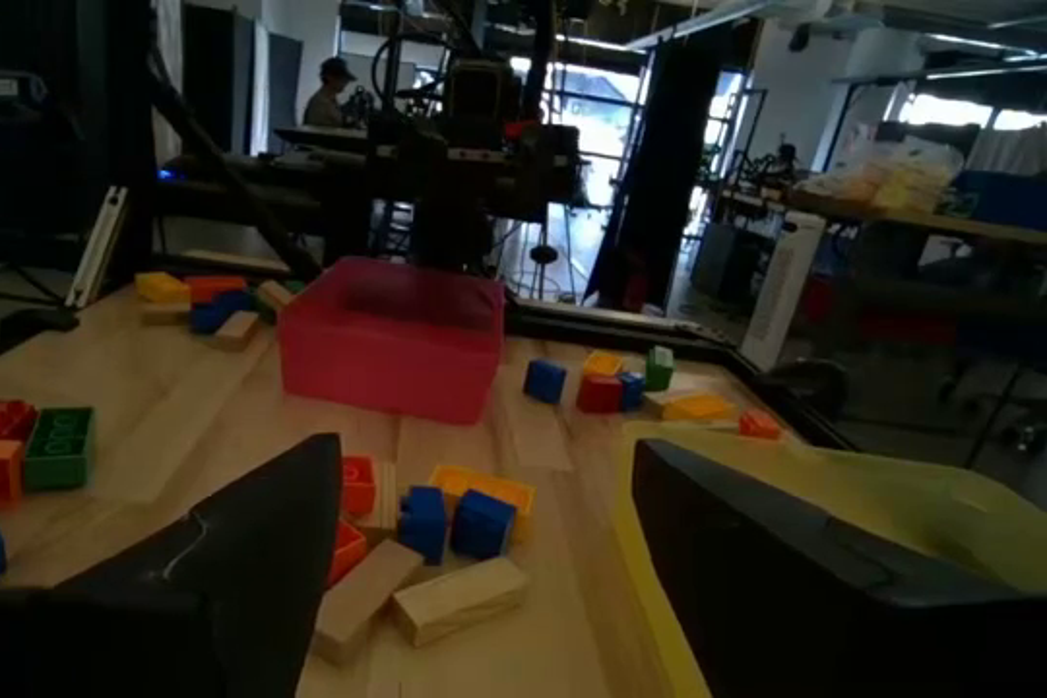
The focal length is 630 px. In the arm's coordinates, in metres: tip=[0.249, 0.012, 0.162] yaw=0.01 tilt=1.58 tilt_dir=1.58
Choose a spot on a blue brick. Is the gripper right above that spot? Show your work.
Blue brick: pixel (487, 514)
Going straight down, the gripper lands: below the image
Offset right in the image ≈ 0.038 m
Offset up in the image ≈ 0.205 m
Image right, in the arm's axes = (cos(yaw), sin(yaw)) = (cos(0.01), sin(0.01)) = (1.000, 0.010)
Image up, in the arm's axes = (-sin(yaw), cos(yaw)) = (-0.010, 1.000)
Move = offset right · image right + offset up · image up = 0.038 · (1.000, 0.010) + 0.205 · (-0.010, 1.000) = (0.036, 0.205) m
Goal = tip + move = (0.249, 0.012) + (0.036, 0.205) = (0.285, 0.217) m
Length of the move = √(0.036² + 0.205²) = 0.208 m
Lined up (within 0.02 m)? 0.208 ≥ 0.02, so no
